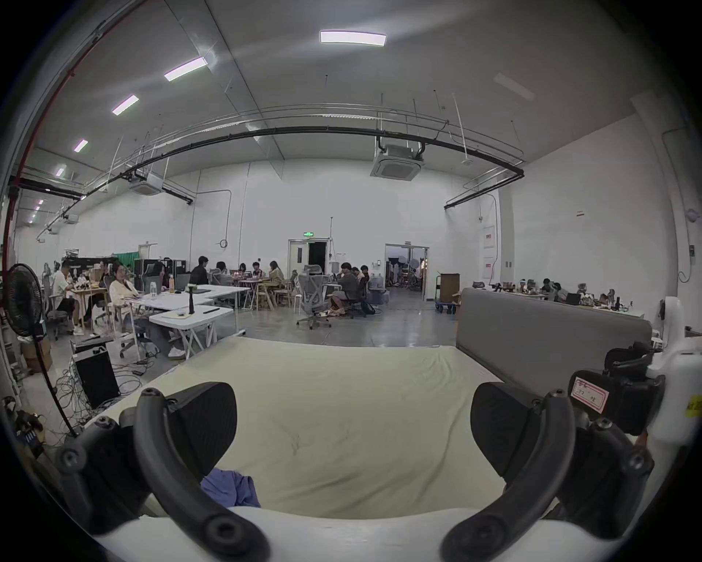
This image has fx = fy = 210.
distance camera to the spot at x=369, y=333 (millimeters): 3657
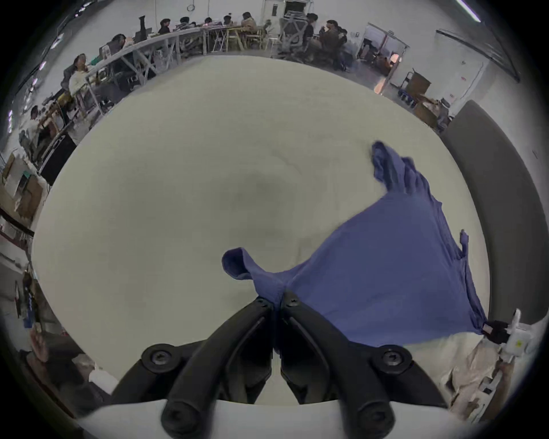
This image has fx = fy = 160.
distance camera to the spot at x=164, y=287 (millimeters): 176
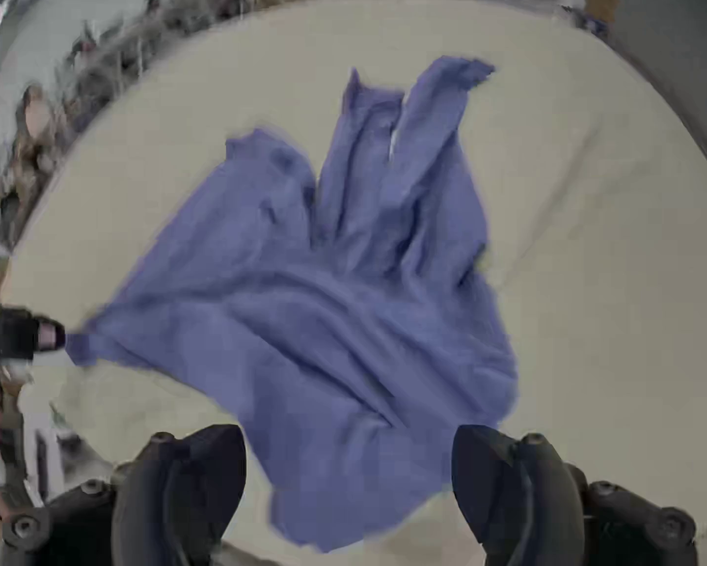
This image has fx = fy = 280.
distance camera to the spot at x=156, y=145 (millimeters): 397
